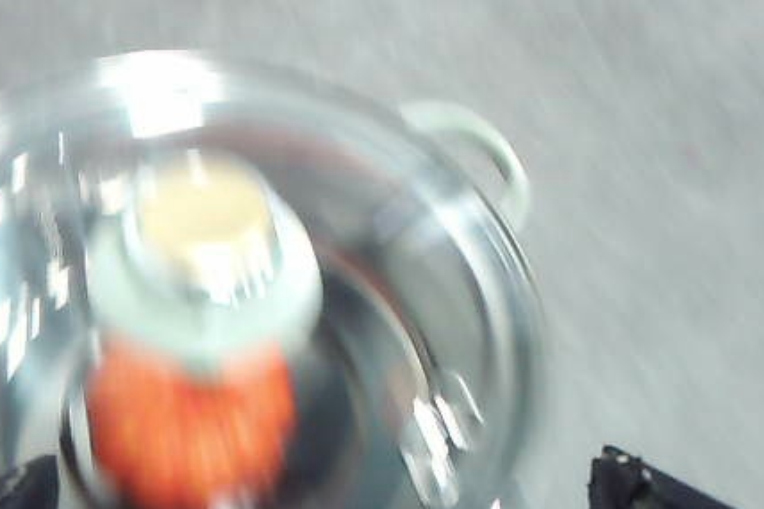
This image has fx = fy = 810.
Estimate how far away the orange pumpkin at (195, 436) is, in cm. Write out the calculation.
Actual span ≈ 7.7 cm
Endpoints: (93, 435), (291, 438)
Span in pixels = √((291 − 93)² + (438 − 435)²) = 198 px
Distance = focal length × actual span / span in pixels = 810 × 7.7 / 198 = 31.5 cm
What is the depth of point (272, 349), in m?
0.25
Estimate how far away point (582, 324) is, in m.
0.46
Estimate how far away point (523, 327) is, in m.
0.30
